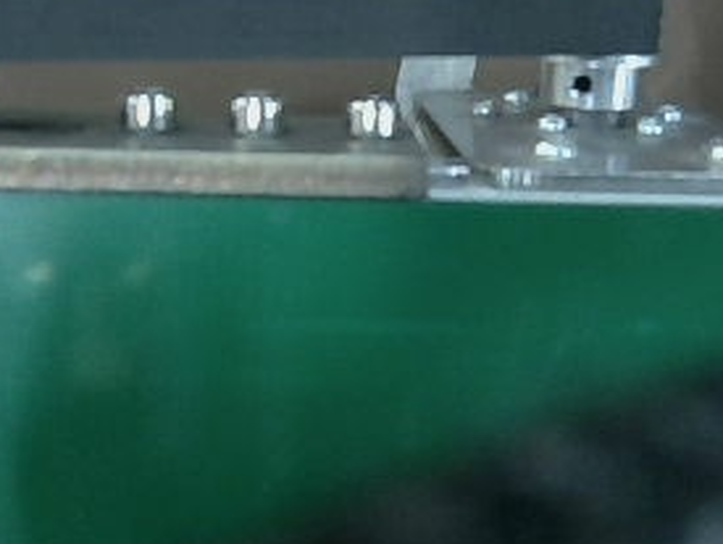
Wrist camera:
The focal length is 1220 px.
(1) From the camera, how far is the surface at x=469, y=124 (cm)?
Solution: 18.4
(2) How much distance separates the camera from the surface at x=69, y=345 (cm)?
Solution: 15.4
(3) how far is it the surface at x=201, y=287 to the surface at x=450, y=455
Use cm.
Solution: 4.0
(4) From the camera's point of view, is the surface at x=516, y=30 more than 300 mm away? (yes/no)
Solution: no
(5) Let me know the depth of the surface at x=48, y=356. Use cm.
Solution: 15.5
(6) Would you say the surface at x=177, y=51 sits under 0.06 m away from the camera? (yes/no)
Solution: no
